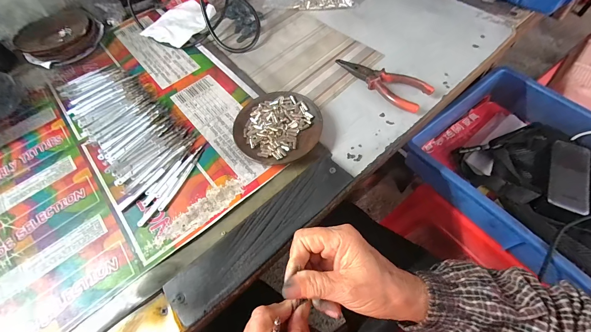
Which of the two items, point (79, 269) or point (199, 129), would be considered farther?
point (199, 129)

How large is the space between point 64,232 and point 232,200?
19.6 centimetres

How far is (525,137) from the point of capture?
510 mm

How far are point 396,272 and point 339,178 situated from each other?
0.121 meters

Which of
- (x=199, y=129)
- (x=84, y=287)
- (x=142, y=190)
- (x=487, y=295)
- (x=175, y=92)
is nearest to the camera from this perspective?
(x=487, y=295)

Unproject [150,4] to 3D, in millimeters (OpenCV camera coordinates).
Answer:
(-291, -323, 539)

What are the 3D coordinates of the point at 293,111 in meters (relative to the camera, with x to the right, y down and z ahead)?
(-0.003, -0.074, 0.367)

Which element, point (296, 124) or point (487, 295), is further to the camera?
point (296, 124)

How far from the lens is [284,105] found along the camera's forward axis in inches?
14.66

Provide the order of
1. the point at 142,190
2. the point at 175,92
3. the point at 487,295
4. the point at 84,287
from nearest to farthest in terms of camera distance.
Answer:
the point at 487,295 → the point at 84,287 → the point at 142,190 → the point at 175,92

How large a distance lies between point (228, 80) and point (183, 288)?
300mm

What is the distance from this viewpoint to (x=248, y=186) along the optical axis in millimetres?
329

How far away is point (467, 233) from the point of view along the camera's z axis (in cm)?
47.6

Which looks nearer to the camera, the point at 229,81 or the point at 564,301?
the point at 564,301

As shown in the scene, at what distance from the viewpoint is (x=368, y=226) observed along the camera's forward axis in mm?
515

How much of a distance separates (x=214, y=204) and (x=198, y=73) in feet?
0.776

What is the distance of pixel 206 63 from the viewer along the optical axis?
0.446m

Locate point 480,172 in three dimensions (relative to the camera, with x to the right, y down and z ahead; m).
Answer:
(0.344, 0.013, 0.503)

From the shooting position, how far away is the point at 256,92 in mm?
411

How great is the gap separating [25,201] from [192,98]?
0.242 metres

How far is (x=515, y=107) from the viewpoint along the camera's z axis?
0.555 metres

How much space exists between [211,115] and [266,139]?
103 millimetres

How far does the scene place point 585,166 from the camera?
0.443 metres
